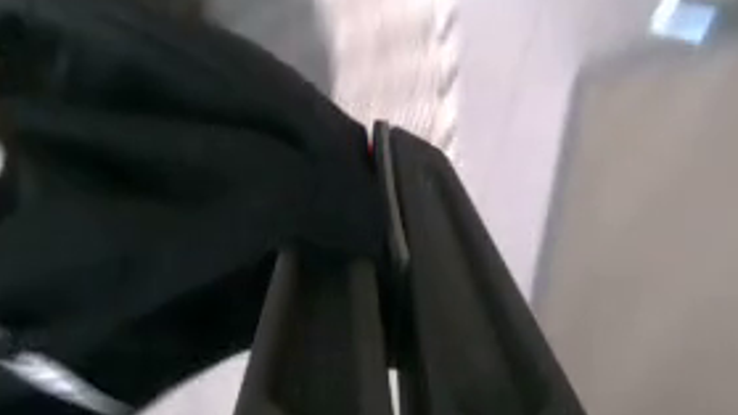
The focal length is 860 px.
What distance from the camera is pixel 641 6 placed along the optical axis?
1.476 meters

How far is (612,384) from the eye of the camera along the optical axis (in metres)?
1.090

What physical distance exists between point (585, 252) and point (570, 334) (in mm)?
117

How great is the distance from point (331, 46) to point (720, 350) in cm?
61.6

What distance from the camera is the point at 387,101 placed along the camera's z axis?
0.632 meters

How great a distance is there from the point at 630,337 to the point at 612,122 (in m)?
0.334

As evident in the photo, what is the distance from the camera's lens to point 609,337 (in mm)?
1120

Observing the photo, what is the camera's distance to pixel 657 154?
119.5 cm

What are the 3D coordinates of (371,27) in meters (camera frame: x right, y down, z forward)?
(0.000, -0.134, 0.640)

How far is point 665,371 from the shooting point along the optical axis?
1.050 meters

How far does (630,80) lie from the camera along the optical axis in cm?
128.5

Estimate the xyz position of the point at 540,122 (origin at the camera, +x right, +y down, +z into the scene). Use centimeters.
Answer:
(25.2, -12.7, 130.1)

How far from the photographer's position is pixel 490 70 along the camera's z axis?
1257 millimetres

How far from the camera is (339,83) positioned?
2.247ft

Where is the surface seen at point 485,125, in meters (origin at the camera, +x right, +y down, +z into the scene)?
(0.162, -0.117, 1.236)
